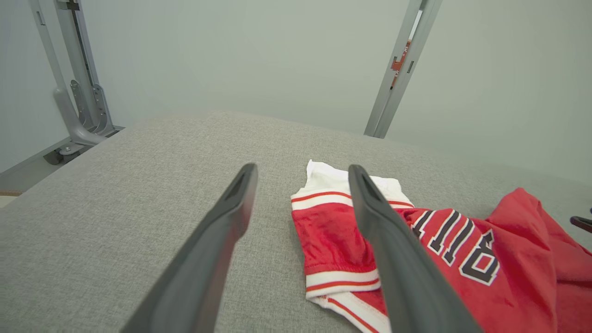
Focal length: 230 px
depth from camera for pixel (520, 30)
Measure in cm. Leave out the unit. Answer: 57.9
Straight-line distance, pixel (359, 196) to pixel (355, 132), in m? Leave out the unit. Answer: 0.725
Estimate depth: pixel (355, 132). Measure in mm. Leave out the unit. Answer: 784
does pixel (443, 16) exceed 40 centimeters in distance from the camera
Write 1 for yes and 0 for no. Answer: 1
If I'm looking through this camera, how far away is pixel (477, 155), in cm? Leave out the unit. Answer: 77.7
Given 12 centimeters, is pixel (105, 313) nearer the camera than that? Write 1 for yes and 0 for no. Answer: 0
